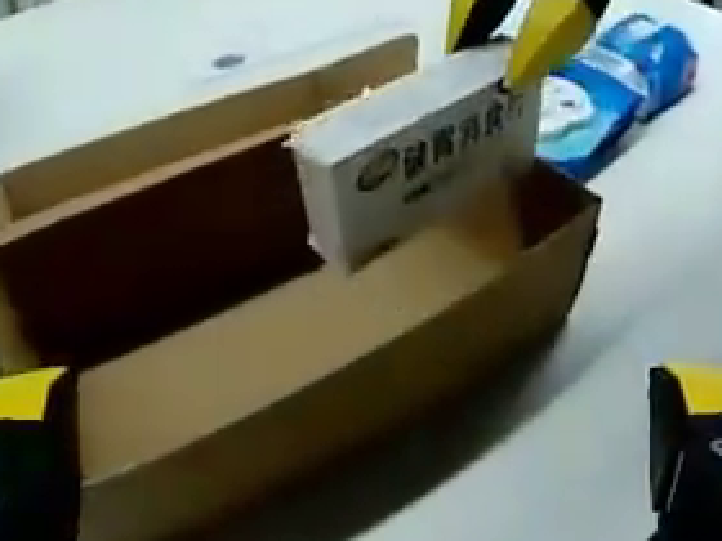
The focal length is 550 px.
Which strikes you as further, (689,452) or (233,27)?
(233,27)

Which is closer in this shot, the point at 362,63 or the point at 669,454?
the point at 669,454

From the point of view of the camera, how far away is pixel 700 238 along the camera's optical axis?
0.343 metres

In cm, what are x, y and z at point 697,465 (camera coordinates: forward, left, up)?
(7.3, -5.3, -3.5)

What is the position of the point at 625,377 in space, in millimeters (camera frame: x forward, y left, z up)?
(278, -145, -67)

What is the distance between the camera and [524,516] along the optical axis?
234mm

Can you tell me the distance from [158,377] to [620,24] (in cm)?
52.5

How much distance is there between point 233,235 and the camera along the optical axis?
32.1 cm

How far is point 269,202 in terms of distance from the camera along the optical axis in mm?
322

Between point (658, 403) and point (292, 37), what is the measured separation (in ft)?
2.083

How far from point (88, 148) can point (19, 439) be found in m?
0.364

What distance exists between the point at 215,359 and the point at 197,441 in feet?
0.431

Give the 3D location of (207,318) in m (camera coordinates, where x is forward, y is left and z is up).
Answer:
(0.326, 0.093, -0.032)

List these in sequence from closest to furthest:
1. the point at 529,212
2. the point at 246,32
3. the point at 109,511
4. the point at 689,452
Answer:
the point at 689,452, the point at 109,511, the point at 529,212, the point at 246,32

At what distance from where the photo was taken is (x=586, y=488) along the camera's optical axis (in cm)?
23.8

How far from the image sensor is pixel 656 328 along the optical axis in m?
0.298

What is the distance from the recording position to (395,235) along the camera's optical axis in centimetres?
22.3

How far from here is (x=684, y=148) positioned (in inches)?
16.50

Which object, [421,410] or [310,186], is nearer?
[310,186]

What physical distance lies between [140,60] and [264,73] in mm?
188

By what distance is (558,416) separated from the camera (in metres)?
0.269

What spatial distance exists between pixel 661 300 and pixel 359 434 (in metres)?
0.208

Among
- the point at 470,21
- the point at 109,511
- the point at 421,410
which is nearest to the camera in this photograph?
the point at 109,511
